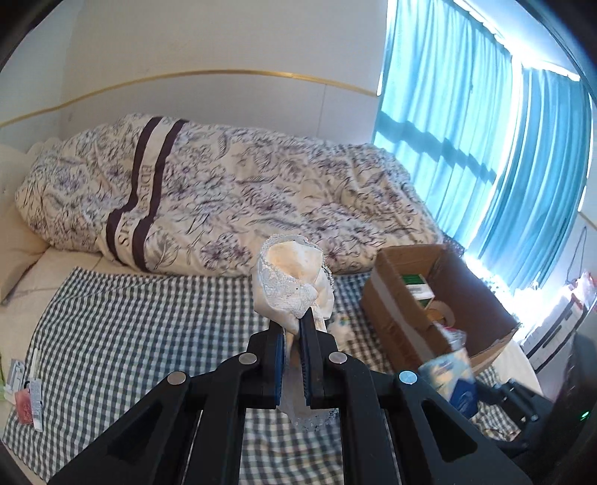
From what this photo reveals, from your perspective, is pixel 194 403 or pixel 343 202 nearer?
pixel 194 403

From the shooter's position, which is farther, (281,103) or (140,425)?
(281,103)

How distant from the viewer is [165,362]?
1.071ft

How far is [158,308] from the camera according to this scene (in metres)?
0.422

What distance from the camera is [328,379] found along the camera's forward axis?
74mm

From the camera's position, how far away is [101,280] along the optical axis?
42.9 centimetres

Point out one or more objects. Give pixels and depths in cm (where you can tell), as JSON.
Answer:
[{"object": "small white toy", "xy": [341, 325], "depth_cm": 37.7}, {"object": "white lace-trimmed cloth", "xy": [291, 276]}, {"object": "cardboard box", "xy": [410, 321], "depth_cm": 31.3}, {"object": "pack", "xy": [453, 381]}, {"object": "checked bedspread", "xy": [131, 336], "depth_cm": 34.9}, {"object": "floral duvet", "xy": [243, 194], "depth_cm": 66.4}]

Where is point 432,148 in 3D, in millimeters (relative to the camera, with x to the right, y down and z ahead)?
(1020, -768, 1277)

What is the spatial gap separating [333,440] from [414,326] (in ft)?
0.701

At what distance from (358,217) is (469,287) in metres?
0.371

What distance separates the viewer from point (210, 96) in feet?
3.026

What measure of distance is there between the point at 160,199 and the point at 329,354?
71.1cm

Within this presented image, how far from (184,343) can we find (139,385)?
0.399 ft

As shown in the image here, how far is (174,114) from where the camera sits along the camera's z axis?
93.6cm

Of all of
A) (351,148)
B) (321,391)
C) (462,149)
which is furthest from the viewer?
(462,149)

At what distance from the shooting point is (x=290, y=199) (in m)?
0.666

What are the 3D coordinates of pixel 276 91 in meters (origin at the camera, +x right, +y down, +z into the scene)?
(-0.065, -0.846, 0.967)

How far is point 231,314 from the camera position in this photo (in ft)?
1.456
